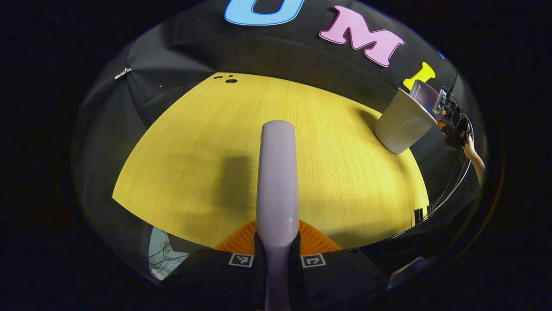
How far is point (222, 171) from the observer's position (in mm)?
261

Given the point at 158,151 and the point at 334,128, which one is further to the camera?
the point at 334,128

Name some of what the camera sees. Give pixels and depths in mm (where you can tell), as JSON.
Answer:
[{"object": "tabletop", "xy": [194, 172], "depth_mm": 246}, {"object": "pale ribbed cup-shaped bin", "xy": [403, 125]}]

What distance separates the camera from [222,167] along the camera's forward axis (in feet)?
0.873

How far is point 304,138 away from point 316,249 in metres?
0.314

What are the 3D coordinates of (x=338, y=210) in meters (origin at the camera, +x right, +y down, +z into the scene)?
(0.134, 0.126, 0.253)

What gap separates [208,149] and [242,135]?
90 mm

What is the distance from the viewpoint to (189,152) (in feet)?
0.887

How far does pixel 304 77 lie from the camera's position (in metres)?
0.549

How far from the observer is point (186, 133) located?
0.300 m

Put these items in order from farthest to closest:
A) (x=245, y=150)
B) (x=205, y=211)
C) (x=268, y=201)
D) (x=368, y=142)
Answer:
(x=368, y=142) > (x=245, y=150) > (x=205, y=211) > (x=268, y=201)

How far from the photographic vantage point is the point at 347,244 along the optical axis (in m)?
0.205

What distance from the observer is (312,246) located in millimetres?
81

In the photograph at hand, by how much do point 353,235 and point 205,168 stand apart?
356 millimetres

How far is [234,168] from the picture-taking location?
27.0 cm

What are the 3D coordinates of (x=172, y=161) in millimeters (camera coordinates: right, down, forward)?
(-232, 10, 247)

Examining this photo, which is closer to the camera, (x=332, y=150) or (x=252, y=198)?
(x=252, y=198)

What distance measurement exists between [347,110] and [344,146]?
0.269 meters
